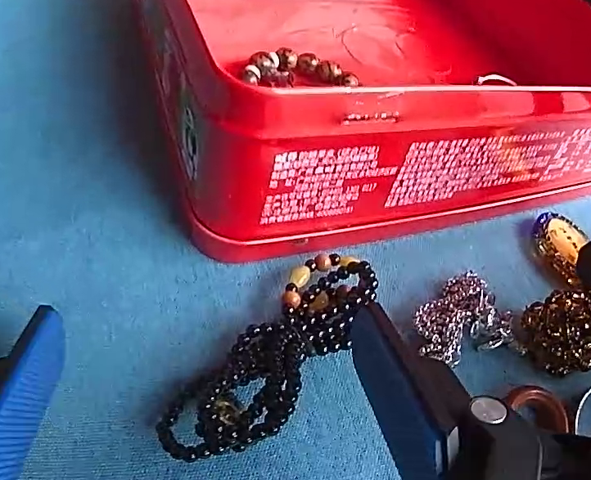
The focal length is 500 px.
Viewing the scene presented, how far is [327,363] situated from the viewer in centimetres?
15.1

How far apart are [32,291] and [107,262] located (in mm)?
27

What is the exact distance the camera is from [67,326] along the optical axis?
0.453ft

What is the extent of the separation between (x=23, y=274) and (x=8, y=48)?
0.481ft

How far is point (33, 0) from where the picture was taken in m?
0.251

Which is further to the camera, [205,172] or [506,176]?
[506,176]

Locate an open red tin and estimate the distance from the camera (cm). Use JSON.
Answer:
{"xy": [412, 171], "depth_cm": 15.8}

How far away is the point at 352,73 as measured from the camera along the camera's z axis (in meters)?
0.257

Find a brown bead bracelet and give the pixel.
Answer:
(298, 69)

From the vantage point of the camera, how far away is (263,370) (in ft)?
0.446

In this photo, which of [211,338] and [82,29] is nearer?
[211,338]

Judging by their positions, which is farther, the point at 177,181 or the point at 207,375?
the point at 177,181

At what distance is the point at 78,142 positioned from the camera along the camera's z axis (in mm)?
185

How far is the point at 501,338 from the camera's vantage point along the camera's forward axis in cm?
16.4

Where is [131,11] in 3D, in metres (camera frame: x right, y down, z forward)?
(-0.093, -0.133, 0.259)

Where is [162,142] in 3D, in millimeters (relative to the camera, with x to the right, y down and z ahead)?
(-53, -39, 195)

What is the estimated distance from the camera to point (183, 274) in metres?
0.160

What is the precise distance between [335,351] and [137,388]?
5.8 cm

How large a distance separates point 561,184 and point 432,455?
0.584 ft

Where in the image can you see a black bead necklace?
(265, 371)
